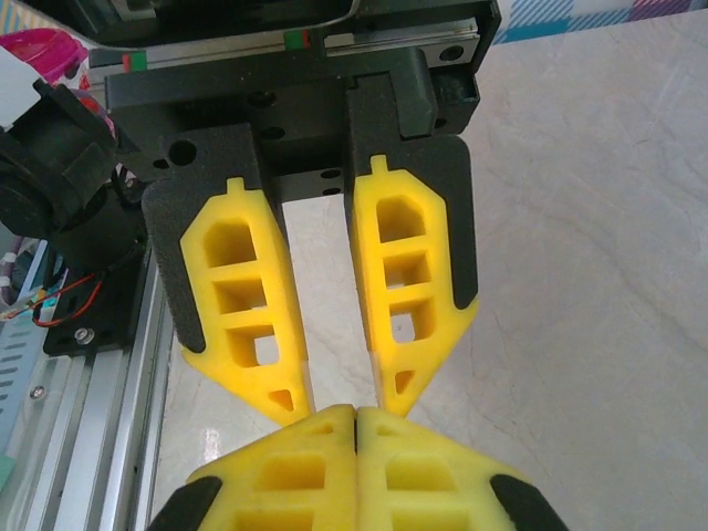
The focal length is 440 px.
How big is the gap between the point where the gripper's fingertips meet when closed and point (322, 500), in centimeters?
3.5

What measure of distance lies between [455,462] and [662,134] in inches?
18.96

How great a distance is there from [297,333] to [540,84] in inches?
19.77

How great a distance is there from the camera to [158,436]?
295 mm

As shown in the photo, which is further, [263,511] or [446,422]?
[446,422]

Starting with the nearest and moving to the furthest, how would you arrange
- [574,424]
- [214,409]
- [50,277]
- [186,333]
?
1. [186,333]
2. [574,424]
3. [214,409]
4. [50,277]

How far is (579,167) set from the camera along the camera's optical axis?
404 millimetres

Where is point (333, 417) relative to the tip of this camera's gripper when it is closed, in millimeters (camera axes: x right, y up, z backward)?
(-4, 6, 9)

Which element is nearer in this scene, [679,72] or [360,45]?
[360,45]

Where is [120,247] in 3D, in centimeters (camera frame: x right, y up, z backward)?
(-19.3, 1.7, -36.4)

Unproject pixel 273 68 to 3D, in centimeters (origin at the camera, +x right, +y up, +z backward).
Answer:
(-1.7, 4.5, -9.8)

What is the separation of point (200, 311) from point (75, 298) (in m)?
0.32

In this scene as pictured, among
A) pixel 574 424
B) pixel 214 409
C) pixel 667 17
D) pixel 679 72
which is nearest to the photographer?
pixel 574 424

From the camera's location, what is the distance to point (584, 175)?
397mm

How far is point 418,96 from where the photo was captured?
0.324 ft

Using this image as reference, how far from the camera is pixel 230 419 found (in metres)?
0.30

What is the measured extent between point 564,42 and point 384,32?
553 mm

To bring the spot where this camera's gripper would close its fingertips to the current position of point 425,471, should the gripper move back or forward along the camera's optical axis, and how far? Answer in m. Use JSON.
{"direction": "back", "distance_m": 0.022}

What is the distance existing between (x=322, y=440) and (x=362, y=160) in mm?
59

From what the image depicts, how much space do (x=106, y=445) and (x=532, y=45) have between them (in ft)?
2.01

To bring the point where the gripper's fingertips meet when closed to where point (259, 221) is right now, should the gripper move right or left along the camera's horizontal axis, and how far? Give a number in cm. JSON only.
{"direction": "left", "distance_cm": 2.1}

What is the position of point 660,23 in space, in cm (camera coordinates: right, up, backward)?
(39.0, 30.4, -53.9)

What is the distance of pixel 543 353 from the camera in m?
0.30

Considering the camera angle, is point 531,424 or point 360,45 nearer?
point 360,45

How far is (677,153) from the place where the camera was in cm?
40.1

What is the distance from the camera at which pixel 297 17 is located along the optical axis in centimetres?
10.0

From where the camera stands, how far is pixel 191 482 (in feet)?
0.20
